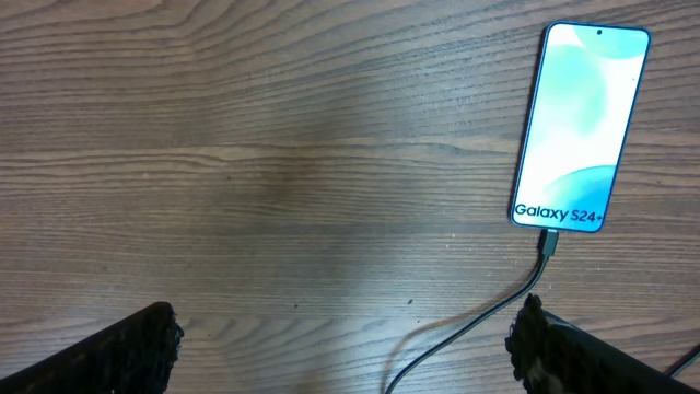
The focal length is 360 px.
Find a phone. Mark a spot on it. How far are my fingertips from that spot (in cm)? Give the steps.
Where the fingertips would meet: pixel (347, 323), depth ≈ 9.5 cm
Phone: pixel (594, 54), depth ≈ 26.3 cm
Forward = object depth - fingertip depth = 26.3 - 9.5 = 16.8 cm
Right of the fingertips ≈ 18.3 cm
Down from the fingertips ≈ -14.1 cm
Total distance = sqrt(forward^2 + right^2 + down^2) = sqrt(16.8^2 + 18.3^2 + (-14.1)^2) = 28.6 cm
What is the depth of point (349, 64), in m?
0.283
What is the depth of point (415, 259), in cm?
31.3
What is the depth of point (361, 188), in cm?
30.3
